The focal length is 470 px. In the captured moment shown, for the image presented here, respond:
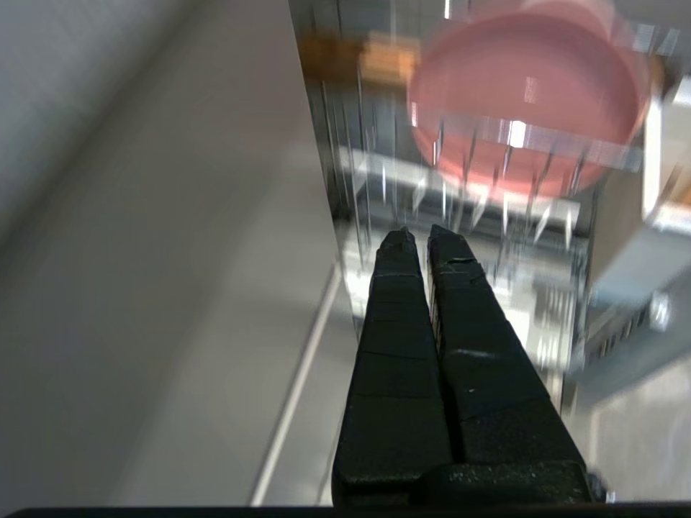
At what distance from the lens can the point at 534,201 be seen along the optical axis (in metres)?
0.47

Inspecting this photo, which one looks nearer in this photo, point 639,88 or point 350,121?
point 639,88

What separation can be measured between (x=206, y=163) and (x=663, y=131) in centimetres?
40.7

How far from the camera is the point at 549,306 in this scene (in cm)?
74.7

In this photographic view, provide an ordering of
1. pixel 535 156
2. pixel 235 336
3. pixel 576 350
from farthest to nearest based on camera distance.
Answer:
pixel 576 350 > pixel 535 156 > pixel 235 336

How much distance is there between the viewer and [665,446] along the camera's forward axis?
2.496 ft

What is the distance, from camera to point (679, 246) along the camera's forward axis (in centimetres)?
37.8

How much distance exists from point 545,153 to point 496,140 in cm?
4.8

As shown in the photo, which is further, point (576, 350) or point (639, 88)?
point (576, 350)

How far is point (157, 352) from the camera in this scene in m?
0.23

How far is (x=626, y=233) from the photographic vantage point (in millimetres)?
406

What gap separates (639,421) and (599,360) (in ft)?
0.87

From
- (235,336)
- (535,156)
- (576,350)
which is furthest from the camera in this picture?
(576,350)

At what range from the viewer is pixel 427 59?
0.40 meters

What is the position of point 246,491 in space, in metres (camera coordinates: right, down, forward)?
(-0.084, 0.197, 0.399)

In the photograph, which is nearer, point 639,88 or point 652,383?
point 639,88

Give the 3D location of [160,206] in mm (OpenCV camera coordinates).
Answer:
(-83, -23, 218)

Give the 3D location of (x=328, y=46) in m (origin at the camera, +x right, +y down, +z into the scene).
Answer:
(-0.017, -0.221, 0.491)

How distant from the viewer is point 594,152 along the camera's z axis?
0.41m

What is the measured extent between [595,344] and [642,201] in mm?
328

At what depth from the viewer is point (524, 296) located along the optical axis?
0.77 m

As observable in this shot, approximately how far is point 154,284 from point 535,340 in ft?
2.19

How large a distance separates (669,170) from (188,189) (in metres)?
0.39
